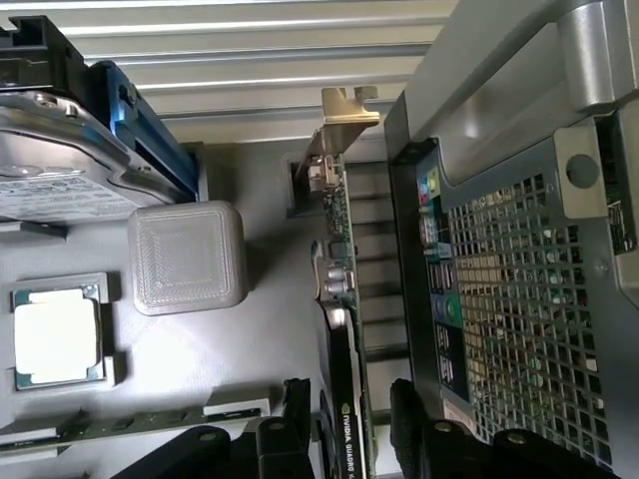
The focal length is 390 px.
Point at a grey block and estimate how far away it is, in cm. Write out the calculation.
Location: (188, 257)
Edge pixels: (131, 263), (244, 252)
Apparent span = √((244 − 131)² + (263 − 252)²) = 114 px
Real span ≈ 2.9 cm
Depth = focal length × real span / apparent span = 390 × 2.9 / 114 = 9.9 cm
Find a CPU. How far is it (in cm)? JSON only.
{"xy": [55, 334], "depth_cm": 21.5}
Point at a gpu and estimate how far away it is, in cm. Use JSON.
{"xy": [340, 300], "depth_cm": 17.6}
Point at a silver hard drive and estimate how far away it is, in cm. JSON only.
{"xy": [49, 166], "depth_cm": 12.8}
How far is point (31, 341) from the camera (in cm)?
21.4
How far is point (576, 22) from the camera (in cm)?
9.8
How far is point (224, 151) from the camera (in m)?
0.249
